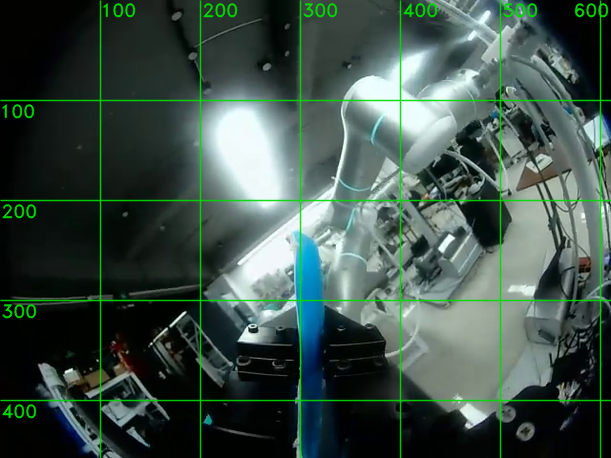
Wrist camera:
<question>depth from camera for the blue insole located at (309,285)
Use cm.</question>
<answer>Estimated at 9 cm.</answer>
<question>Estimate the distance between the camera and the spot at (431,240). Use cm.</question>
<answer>Depth: 180 cm.</answer>
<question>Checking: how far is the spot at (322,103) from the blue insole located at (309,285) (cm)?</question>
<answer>Roughly 365 cm.</answer>
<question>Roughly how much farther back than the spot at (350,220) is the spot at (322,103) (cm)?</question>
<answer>239 cm behind.</answer>
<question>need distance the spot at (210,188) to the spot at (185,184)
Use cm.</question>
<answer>Around 53 cm, point to point.</answer>
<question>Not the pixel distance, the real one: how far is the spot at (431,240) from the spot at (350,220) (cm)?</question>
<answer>Close to 168 cm.</answer>
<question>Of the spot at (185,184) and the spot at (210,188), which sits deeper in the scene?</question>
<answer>It would be the spot at (210,188).</answer>
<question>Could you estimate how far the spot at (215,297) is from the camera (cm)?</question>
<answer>Depth: 164 cm.</answer>
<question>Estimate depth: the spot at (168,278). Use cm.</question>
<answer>That's 385 cm.</answer>
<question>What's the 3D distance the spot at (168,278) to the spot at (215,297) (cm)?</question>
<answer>Roughly 338 cm in a straight line.</answer>
